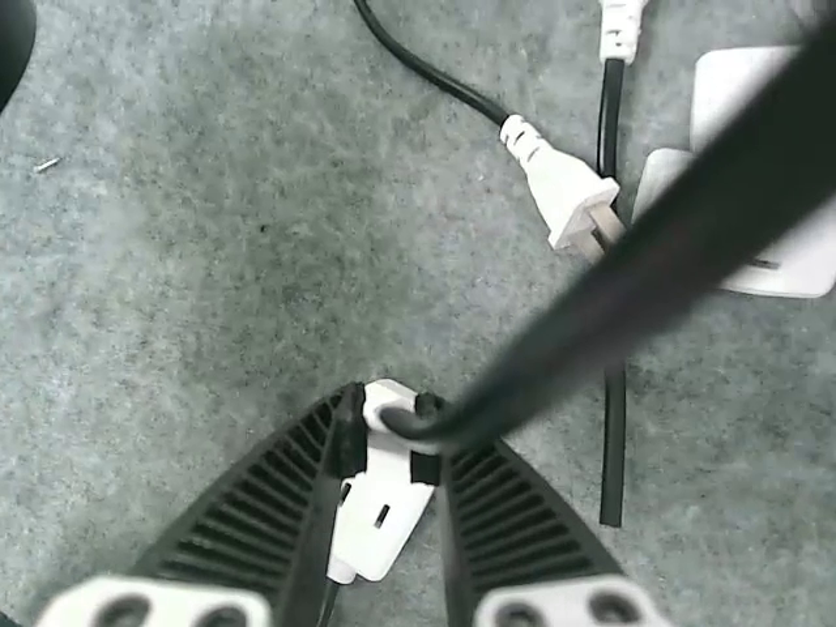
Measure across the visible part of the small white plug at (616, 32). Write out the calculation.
Physical size ≈ 1.0 cm
Edges: (601, 32), (639, 32)
Size in the image = 639 − 601 = 38 px
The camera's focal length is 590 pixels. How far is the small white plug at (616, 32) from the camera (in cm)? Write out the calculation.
Depth = focal length × physical size / size in the image = 590 × 1.0 / 38 = 15.5 cm
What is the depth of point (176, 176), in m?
0.201
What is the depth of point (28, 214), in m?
0.213
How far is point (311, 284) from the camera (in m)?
0.190
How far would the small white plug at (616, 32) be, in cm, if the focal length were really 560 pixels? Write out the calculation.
Depth = focal length × physical size / size in the image = 560 × 1.0 / 38 = 14.7 cm
